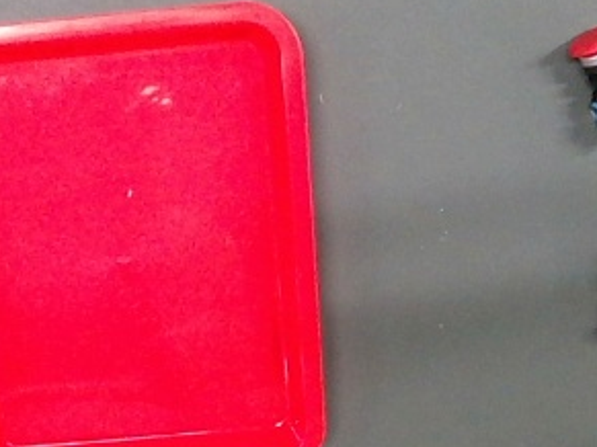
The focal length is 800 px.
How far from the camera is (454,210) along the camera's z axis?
56.9 cm

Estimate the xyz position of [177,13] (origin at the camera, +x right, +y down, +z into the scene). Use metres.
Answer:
(-0.077, -0.133, 0.501)

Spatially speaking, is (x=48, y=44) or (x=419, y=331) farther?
(x=419, y=331)

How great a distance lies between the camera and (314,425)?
0.578 meters

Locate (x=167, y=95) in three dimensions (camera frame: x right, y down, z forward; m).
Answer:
(-0.088, -0.085, 0.526)

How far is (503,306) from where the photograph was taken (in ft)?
1.938

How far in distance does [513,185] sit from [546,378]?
5.91 inches

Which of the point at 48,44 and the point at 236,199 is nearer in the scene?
the point at 48,44

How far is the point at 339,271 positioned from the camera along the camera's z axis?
22.45 inches

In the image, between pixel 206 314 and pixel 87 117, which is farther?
pixel 206 314

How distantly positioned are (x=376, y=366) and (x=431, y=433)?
0.234ft

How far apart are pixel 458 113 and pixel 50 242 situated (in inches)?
11.56

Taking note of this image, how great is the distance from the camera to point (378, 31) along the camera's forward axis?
535 mm

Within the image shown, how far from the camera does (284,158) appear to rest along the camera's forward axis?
536mm

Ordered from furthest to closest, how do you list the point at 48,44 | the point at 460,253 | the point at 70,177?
the point at 460,253, the point at 70,177, the point at 48,44

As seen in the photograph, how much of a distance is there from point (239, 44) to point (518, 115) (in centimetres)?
19.5

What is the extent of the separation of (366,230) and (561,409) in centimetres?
20.7

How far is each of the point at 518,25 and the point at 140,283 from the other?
308 mm

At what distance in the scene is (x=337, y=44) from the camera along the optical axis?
0.534m

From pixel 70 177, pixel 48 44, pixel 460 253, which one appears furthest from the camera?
pixel 460 253

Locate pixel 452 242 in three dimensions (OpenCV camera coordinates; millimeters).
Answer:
(107, 14, 575)

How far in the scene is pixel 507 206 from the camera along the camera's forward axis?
57.3 cm

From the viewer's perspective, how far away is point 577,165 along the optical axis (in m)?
0.572
